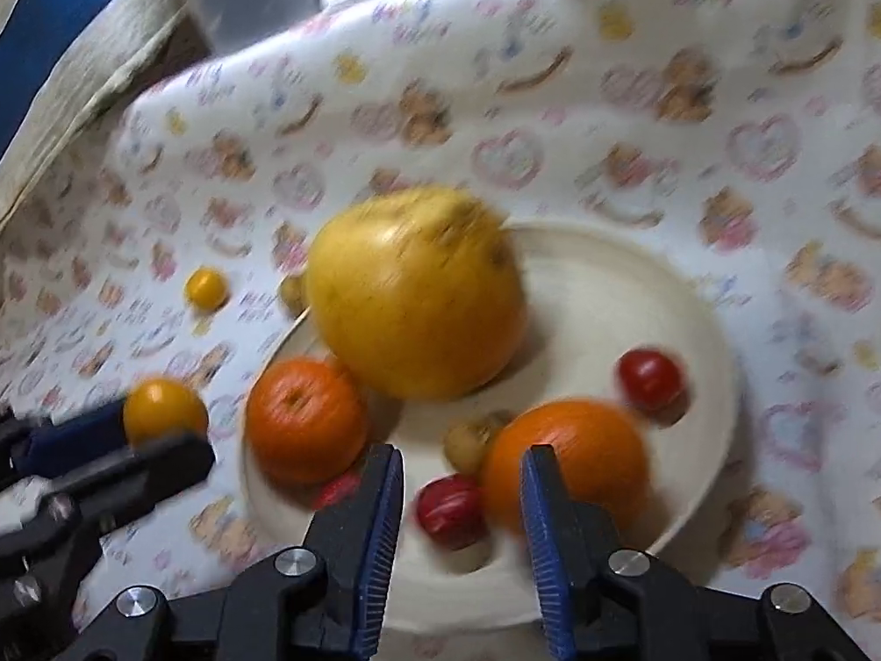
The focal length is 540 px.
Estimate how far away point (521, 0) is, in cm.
21.0
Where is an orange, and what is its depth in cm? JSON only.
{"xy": [309, 420], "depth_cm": 18.9}
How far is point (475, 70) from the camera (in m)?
0.240
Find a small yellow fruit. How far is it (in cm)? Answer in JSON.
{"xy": [157, 408], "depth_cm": 13.7}
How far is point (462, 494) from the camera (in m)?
0.165
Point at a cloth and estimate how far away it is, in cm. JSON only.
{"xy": [845, 142], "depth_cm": 20.0}
